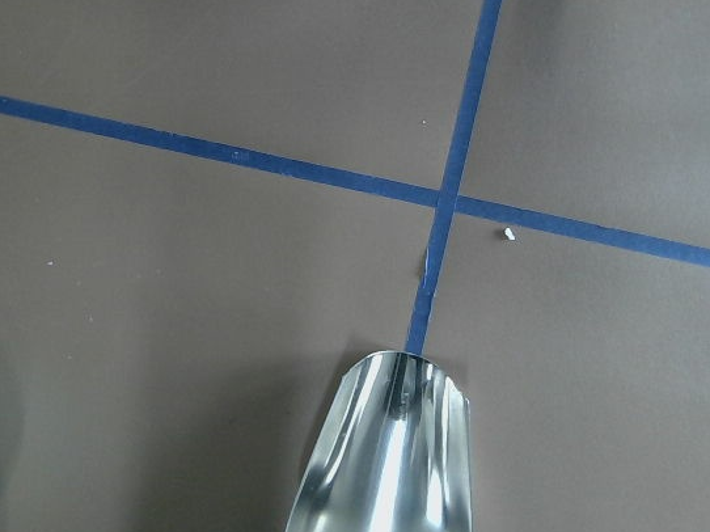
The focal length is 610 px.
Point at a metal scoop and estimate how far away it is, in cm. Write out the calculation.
Location: (388, 477)
Opposite edges: (316, 445), (468, 445)
Size in pixels = 468 - 316 = 152 px
Physical size ≈ 8.2 cm
Depth = focal length × physical size / size in pixels = 610 × 8.2 / 152 = 32.9 cm
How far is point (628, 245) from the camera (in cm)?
34.1
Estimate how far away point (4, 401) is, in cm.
35.1
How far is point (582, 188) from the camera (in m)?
0.341
